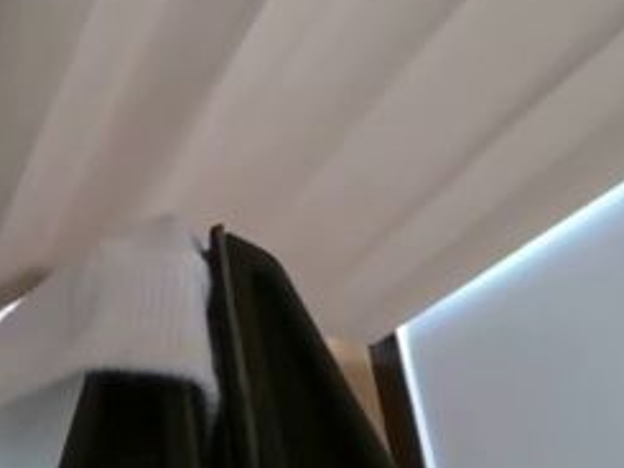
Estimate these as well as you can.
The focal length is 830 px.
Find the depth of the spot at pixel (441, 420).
around 150.2cm
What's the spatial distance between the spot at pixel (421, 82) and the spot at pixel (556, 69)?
around 14.6cm
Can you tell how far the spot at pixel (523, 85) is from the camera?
around 99.0cm
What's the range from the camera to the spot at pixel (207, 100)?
around 90.5cm
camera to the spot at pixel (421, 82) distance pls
around 94.9cm
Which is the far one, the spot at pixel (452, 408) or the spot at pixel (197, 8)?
the spot at pixel (452, 408)
